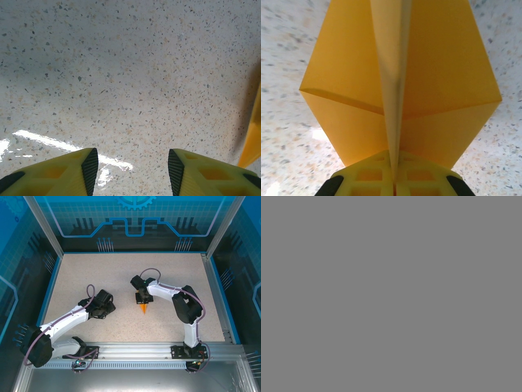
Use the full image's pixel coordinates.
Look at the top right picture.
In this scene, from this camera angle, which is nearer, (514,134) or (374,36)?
(374,36)

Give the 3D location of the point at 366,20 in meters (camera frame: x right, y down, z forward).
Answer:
(-0.014, -0.042, 0.084)

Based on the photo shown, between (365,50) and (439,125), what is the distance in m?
0.060

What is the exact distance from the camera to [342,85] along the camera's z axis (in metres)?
0.090

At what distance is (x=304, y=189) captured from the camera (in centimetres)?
12.4

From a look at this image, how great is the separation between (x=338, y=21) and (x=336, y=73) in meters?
0.028

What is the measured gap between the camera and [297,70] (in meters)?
0.098

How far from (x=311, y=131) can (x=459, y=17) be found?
0.115 meters

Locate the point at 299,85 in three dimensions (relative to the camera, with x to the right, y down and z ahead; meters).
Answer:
(-0.058, -0.009, 0.100)

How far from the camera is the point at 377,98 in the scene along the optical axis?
8.9cm

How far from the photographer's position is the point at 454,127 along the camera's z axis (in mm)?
95

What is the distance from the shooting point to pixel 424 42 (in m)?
0.085

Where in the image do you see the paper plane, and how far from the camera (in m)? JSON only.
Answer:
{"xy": [343, 73], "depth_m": 0.090}

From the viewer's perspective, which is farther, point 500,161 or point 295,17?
point 500,161

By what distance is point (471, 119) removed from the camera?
95mm

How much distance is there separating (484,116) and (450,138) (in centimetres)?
2.5

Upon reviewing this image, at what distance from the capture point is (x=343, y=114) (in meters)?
0.094
